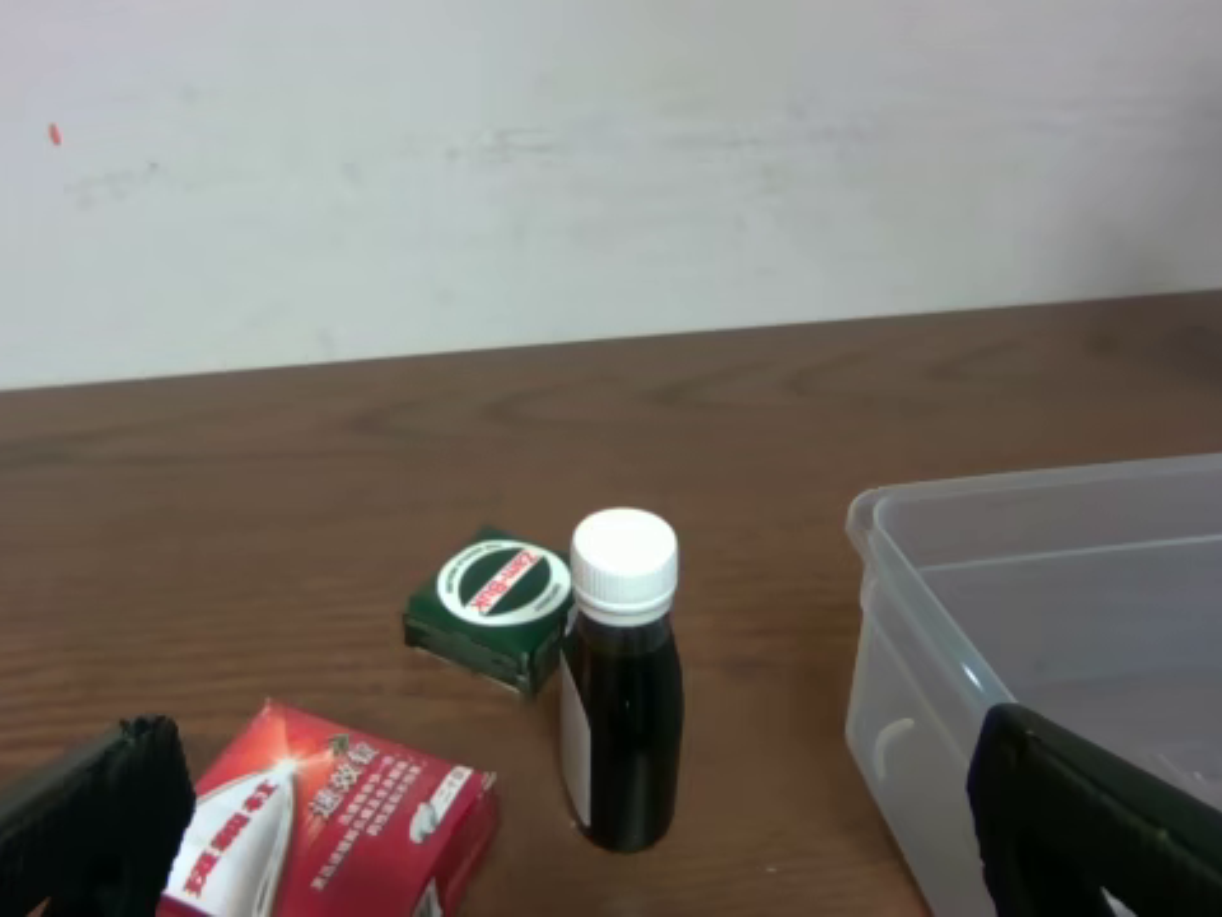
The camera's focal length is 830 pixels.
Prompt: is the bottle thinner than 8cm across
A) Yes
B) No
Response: A) Yes

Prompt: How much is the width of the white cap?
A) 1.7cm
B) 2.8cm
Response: B) 2.8cm

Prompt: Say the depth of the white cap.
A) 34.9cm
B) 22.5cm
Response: B) 22.5cm

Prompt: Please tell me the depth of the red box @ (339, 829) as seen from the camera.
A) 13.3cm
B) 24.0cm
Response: B) 24.0cm

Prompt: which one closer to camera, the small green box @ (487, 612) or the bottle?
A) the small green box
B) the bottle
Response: B) the bottle

